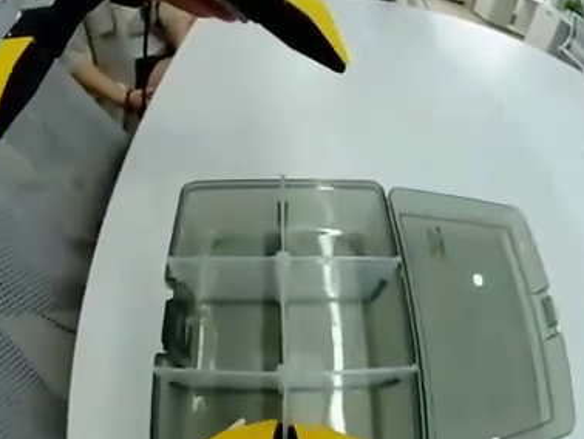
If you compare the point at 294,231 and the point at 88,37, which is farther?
the point at 88,37

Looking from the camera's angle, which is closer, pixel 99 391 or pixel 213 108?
pixel 99 391

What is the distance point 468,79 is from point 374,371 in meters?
0.44

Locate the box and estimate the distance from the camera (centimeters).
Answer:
(215, 319), 18.1 centimeters

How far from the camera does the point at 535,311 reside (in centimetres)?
16.4

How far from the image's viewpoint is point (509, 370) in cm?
14.3

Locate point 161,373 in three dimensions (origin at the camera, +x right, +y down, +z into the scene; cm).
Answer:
(-5.4, 6.2, 11.7)

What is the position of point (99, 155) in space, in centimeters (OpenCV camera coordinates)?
(-16.6, -6.3, 24.9)

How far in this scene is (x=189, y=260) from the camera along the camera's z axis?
14.5 centimetres

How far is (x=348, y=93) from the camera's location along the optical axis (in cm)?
32.8

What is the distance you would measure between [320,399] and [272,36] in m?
0.45

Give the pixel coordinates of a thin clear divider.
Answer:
[281,348]

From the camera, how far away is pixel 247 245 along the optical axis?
0.21 meters

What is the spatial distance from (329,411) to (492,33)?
2.792 ft

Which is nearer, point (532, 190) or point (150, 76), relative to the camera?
point (532, 190)

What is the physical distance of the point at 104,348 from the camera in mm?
167

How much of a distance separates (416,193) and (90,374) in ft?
0.76

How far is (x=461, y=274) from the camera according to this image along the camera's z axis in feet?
0.58

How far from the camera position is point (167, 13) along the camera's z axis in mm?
735
